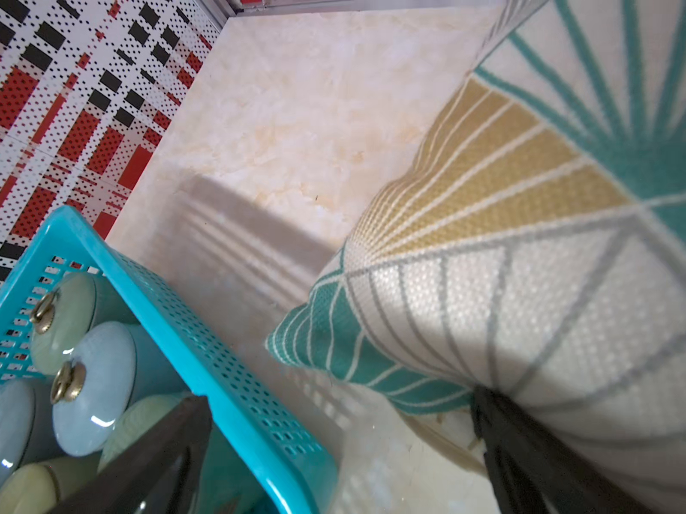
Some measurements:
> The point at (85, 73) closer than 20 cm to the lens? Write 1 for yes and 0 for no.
0
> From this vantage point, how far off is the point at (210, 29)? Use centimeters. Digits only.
49.5
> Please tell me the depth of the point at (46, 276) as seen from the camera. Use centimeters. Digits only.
28.3
